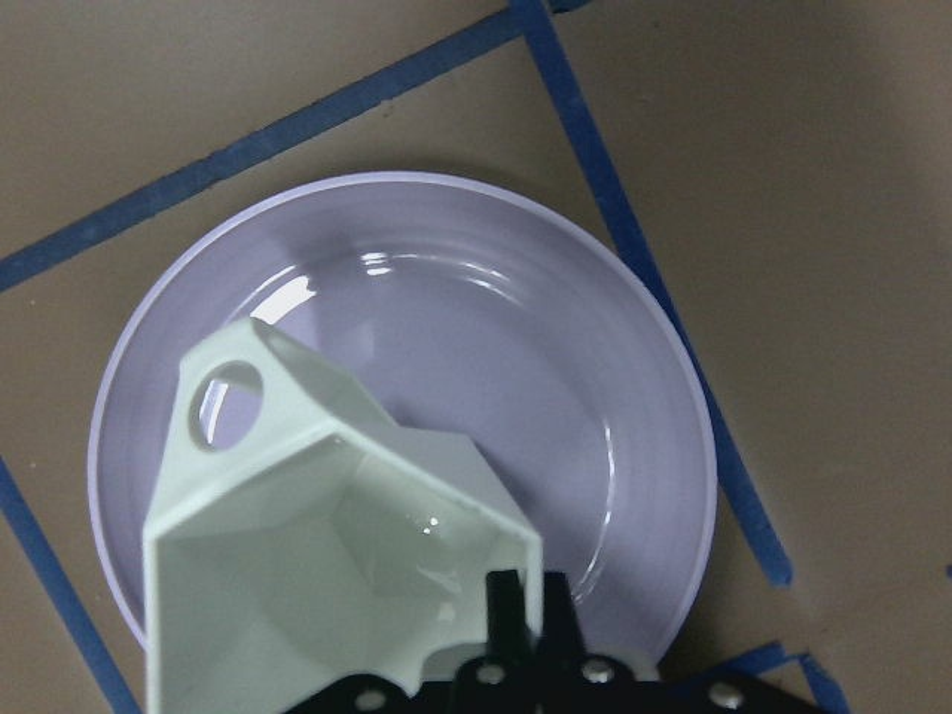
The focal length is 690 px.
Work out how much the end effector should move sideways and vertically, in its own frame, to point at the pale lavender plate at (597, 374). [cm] It's 2.6 centimetres right and 4.5 centimetres up in the gripper's frame.
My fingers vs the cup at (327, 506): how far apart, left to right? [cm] 6.1 centimetres left, approximately.
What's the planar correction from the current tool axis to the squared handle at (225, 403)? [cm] The sideways and vertical offset from the gripper's axis to the squared handle at (225, 403) is 9.7 centimetres left and 3.5 centimetres up.
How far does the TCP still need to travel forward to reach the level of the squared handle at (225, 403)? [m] About 0.073 metres along the axis.
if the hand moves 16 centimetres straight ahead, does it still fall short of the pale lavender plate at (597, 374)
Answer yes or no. No.
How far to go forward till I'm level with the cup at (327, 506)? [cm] Looks like 6.0 centimetres.
